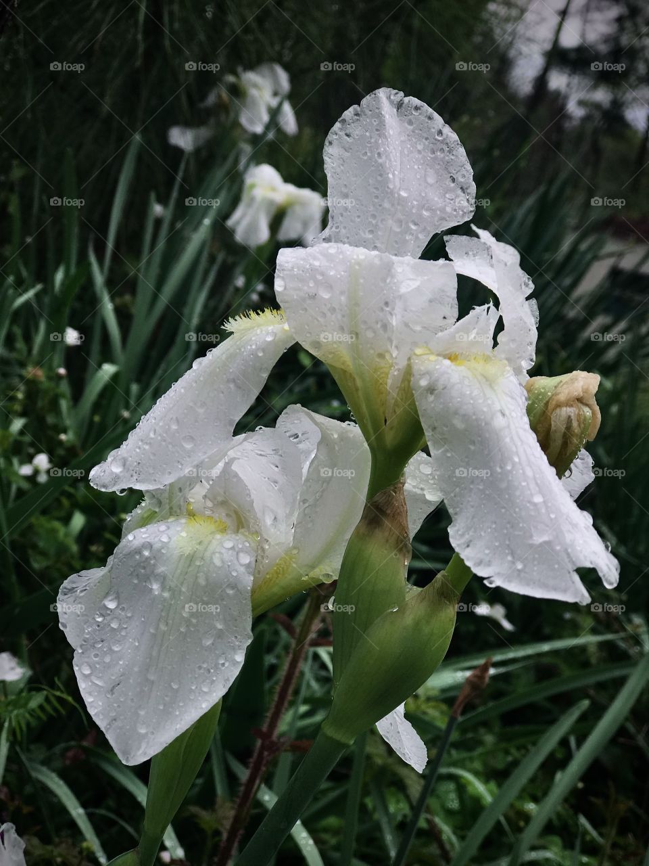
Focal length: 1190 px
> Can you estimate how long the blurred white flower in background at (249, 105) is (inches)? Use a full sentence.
The longest visible dimension of the blurred white flower in background at (249, 105) is 4.3 in.
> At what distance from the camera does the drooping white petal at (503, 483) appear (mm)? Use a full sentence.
The camera sees the drooping white petal at (503, 483) at a depth of 270 mm.
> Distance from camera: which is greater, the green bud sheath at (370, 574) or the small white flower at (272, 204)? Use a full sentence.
Measured from the camera, the farther of the green bud sheath at (370, 574) and the small white flower at (272, 204) is the small white flower.
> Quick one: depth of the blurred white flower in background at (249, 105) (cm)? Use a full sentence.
The camera sees the blurred white flower in background at (249, 105) at a depth of 95.2 cm.
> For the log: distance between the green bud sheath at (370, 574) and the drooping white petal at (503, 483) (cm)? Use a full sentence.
Measured in 3D, the distance from the green bud sheath at (370, 574) to the drooping white petal at (503, 483) is 4.1 cm.
